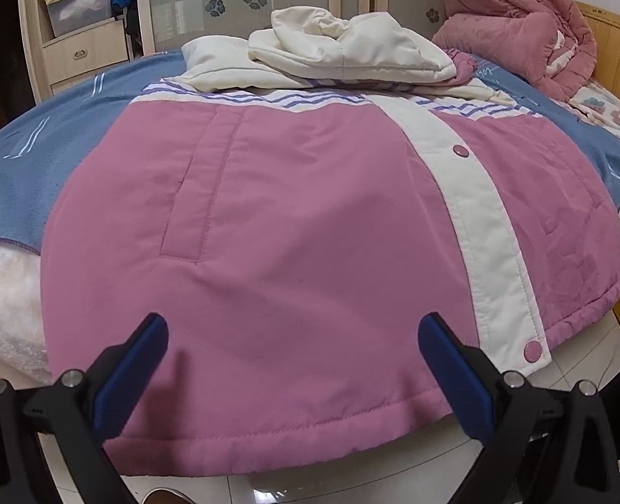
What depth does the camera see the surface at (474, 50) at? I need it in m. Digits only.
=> 0.750
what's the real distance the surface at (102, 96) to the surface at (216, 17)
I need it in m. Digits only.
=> 0.804
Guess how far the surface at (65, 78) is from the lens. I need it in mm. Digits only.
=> 835
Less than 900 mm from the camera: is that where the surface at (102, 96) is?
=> Yep.
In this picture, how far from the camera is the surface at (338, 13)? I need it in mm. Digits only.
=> 954
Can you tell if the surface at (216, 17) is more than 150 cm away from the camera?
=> Nope.
